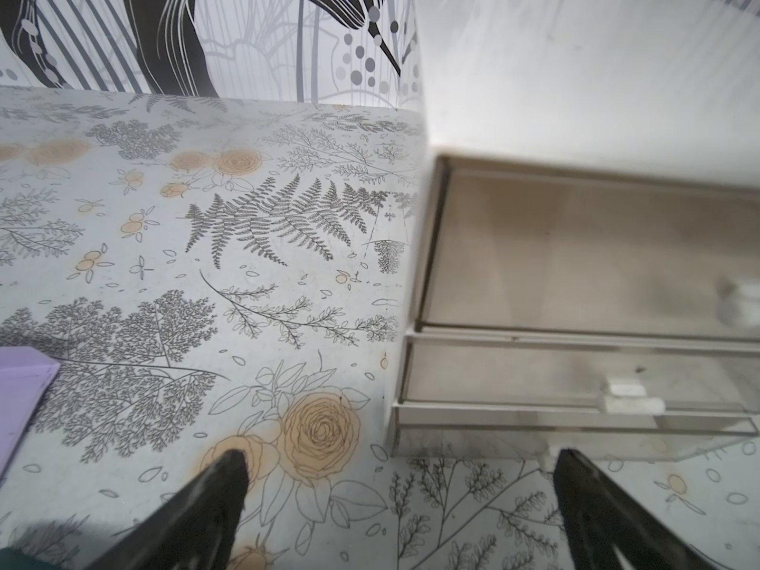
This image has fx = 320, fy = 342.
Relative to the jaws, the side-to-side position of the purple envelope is eight inches left.
